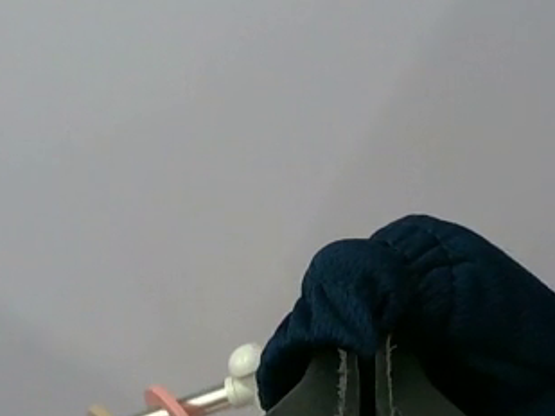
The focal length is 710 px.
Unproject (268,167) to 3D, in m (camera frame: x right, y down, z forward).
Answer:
(-0.008, -0.044, 0.783)

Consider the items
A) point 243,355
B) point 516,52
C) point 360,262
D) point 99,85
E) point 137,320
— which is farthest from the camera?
point 137,320

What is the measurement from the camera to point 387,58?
0.71m

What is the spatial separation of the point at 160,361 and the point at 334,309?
0.80m

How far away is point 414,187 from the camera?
0.75 m

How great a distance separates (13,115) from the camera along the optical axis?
2.729 feet

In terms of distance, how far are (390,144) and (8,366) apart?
0.58 meters

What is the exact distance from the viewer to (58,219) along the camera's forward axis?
864mm

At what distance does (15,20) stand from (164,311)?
0.36 meters

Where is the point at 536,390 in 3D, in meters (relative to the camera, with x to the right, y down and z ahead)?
(0.055, 0.039, 0.142)

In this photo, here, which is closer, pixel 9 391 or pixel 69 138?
pixel 69 138

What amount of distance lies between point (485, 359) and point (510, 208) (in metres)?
0.63

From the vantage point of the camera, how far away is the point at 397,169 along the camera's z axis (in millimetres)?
751

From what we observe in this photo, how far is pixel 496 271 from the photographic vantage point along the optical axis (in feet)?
0.49

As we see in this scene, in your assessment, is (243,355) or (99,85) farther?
(99,85)

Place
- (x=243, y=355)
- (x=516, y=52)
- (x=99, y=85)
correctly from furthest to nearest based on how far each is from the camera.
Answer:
1. (x=99, y=85)
2. (x=516, y=52)
3. (x=243, y=355)

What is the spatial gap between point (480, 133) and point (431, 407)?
2.171ft

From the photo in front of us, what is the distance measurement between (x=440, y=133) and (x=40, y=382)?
61.2 cm

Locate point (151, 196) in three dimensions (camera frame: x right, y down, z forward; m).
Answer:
(-0.140, -0.012, 0.827)

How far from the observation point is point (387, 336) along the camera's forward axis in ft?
0.42

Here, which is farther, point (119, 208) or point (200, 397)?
point (119, 208)

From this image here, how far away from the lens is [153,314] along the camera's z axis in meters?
0.88

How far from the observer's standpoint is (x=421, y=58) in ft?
2.32
